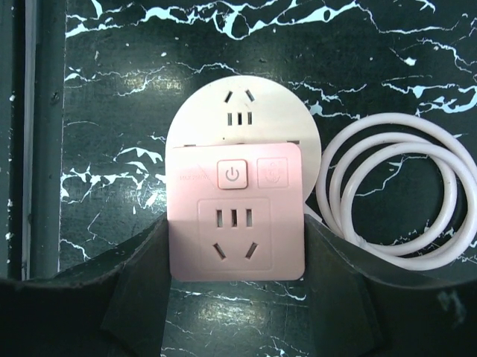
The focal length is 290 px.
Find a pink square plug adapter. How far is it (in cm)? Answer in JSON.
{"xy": [235, 195], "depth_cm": 12.6}
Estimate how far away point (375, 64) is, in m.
0.201
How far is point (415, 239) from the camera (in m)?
0.198
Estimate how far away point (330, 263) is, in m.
0.096
